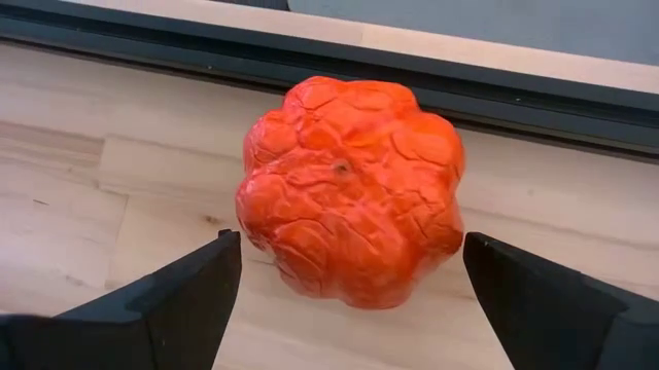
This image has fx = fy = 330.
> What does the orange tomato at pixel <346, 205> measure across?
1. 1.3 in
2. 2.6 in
2
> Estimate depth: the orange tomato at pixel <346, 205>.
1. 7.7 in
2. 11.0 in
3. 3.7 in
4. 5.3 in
3
